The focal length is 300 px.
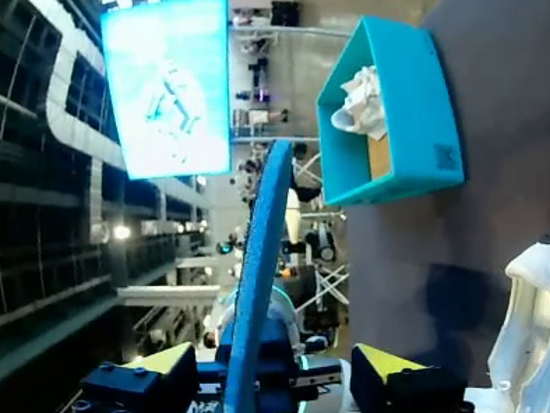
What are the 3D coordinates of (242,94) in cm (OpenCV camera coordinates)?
(-77.0, -269.1, 663.3)

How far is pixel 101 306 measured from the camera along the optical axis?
4.931 meters

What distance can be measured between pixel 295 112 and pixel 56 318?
569.1 centimetres

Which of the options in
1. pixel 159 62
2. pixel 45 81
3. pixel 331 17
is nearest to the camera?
pixel 159 62

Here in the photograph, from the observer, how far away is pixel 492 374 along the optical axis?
0.200m

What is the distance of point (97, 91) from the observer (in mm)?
4881

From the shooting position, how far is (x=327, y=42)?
3400 millimetres

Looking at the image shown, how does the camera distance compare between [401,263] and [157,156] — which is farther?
[157,156]

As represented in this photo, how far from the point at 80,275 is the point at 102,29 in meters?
4.901

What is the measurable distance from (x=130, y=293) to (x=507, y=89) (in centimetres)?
648.0

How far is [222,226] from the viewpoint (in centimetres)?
692.0

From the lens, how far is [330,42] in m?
3.292

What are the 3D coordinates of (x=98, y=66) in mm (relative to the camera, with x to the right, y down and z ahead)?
(-3576, -3001, 4764)

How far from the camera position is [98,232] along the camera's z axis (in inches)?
202.51

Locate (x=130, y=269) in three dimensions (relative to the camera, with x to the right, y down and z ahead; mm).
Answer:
(-3314, 1382, 6042)

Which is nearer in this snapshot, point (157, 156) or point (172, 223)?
point (157, 156)

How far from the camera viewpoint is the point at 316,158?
419.7cm

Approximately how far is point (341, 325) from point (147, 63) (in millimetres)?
3223

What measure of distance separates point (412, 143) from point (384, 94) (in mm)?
84

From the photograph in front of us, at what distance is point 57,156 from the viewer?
4058mm

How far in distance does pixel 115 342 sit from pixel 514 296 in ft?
21.988

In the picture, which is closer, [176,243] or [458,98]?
[458,98]

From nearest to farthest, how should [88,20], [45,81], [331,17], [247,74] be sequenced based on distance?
[331,17], [45,81], [88,20], [247,74]
